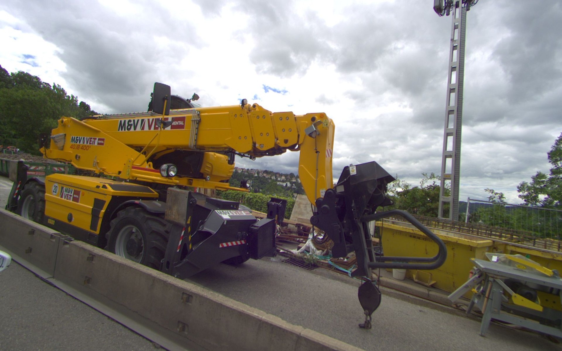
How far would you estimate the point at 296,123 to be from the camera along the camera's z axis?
3.86 meters

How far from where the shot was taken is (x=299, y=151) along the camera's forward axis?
3.69 m

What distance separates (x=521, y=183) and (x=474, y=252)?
5834mm

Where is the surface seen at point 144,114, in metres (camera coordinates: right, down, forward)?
(-2.60, -1.25, 5.44)

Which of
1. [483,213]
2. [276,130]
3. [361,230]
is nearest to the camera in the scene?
[361,230]

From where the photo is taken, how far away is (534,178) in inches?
320

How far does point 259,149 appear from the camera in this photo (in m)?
4.18

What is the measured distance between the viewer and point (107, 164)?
550 centimetres

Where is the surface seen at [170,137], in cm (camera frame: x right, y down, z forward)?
(-190, -76, 491)

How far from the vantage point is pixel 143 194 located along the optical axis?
4388mm

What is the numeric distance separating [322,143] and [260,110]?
3.75 ft

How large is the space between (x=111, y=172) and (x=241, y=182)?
2423 mm

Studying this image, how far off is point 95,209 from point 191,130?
1.77 metres

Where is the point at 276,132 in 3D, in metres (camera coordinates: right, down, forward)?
(-0.09, -0.68, 4.04)

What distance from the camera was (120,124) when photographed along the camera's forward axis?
220 inches

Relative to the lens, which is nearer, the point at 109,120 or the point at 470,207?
the point at 109,120

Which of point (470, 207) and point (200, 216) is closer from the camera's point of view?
point (200, 216)

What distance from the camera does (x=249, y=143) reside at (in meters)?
4.14

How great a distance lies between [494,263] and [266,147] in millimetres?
3697

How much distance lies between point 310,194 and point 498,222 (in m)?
7.47

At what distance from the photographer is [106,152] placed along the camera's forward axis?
554cm

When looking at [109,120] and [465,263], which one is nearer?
[465,263]

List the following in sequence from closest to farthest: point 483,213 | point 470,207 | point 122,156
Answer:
point 122,156 → point 470,207 → point 483,213
